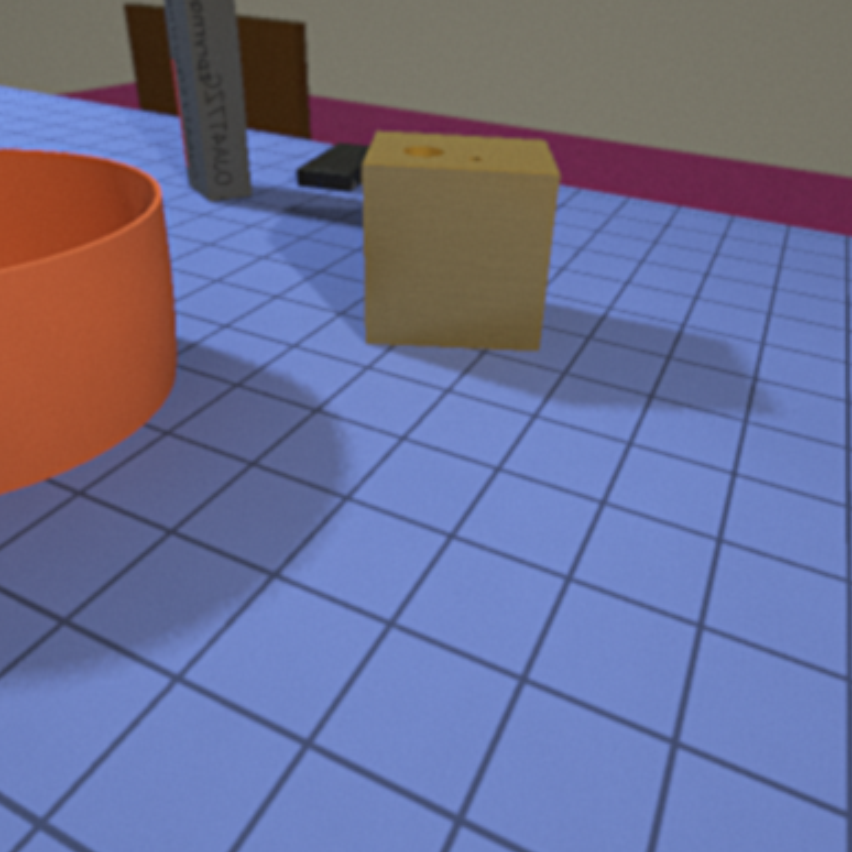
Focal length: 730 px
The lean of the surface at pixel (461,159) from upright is 89°.
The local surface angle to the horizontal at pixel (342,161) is 1°.
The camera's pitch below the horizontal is 35°.
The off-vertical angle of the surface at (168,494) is 90°.
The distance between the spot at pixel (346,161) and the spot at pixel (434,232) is 21 centimetres.
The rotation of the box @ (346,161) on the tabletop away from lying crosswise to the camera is 75°.
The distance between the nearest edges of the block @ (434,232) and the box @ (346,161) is 13 centimetres.
